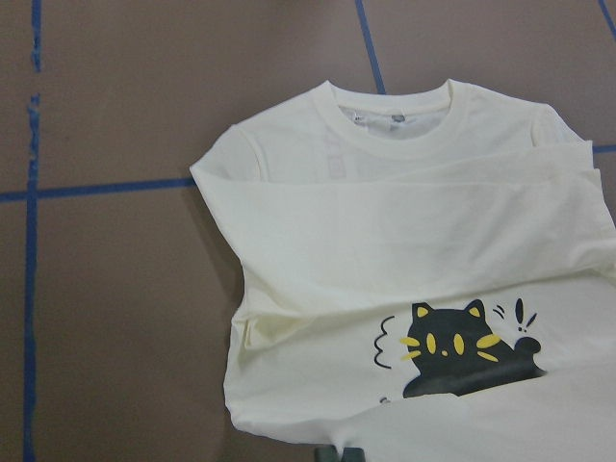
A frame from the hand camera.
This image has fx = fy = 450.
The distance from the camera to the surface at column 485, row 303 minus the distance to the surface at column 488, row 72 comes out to -134 mm.
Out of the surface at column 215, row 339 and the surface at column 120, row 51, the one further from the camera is the surface at column 120, row 51.
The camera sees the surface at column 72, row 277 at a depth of 433 mm.
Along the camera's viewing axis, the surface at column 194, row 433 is 406 mm out.
